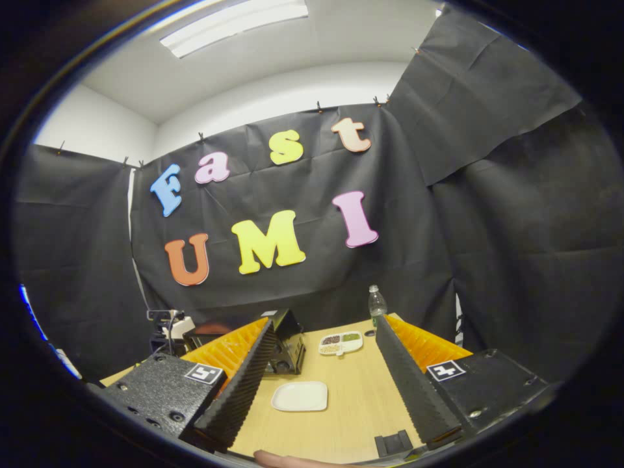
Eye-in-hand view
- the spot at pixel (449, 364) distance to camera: 6 cm.
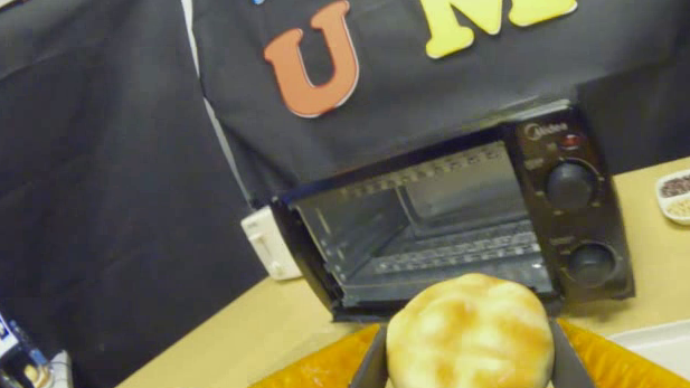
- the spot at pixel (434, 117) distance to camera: 77 cm.
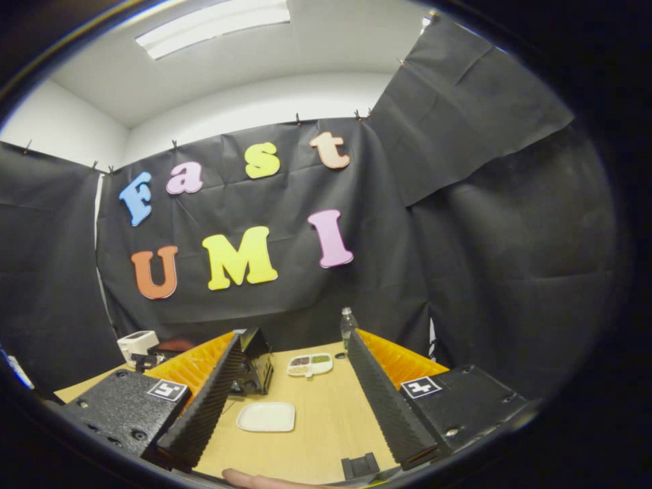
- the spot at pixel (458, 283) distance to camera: 79 cm.
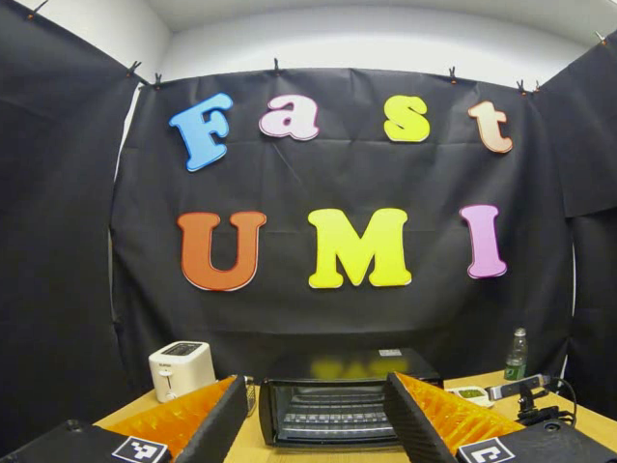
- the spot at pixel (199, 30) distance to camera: 152 cm.
